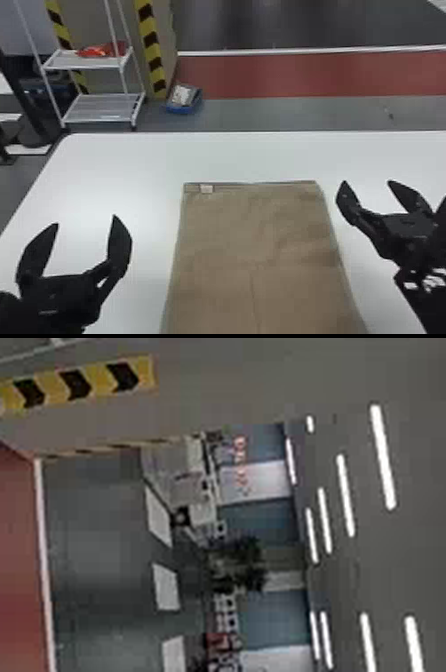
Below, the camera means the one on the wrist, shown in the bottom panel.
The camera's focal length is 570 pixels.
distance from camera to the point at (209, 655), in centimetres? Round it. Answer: Around 1006cm.
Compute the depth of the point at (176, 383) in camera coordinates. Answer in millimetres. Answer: Around 2232mm.
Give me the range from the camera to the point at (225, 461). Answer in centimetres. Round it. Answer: About 1007cm.
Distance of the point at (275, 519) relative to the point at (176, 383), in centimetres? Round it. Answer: Around 796cm, point to point.
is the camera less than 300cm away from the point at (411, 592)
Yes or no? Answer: No
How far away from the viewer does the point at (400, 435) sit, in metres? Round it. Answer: Somewhere near 5.92m.
